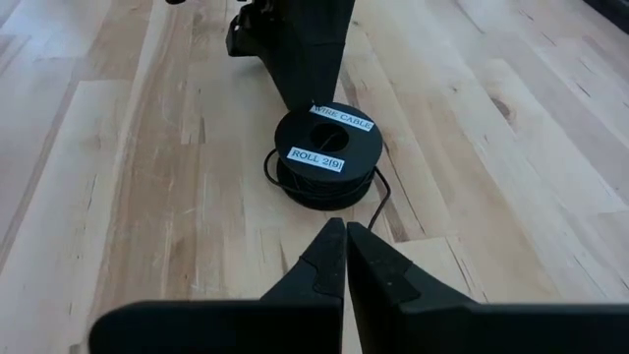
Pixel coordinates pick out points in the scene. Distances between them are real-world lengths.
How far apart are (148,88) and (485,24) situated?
36.2cm

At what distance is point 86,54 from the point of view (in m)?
0.285

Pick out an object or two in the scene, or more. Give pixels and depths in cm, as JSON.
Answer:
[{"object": "small black spool", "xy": [329, 155], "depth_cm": 19.1}]

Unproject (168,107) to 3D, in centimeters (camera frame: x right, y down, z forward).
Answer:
(-11.8, -5.7, 25.3)

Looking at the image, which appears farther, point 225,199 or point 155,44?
point 155,44

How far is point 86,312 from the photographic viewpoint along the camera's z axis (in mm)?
163

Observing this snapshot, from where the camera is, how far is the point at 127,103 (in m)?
0.252

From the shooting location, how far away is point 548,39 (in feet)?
1.148

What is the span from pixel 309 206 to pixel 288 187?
0.058 feet

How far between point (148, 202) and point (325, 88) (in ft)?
0.436

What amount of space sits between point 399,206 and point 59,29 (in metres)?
0.358

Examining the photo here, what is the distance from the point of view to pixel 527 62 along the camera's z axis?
32.2cm

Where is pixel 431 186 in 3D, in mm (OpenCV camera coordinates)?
(82, 5, 224)

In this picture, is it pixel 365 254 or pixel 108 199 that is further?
pixel 108 199

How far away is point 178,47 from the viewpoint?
30.0 cm

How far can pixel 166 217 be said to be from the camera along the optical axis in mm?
197

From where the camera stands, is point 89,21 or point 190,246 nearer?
point 190,246

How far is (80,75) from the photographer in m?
0.269
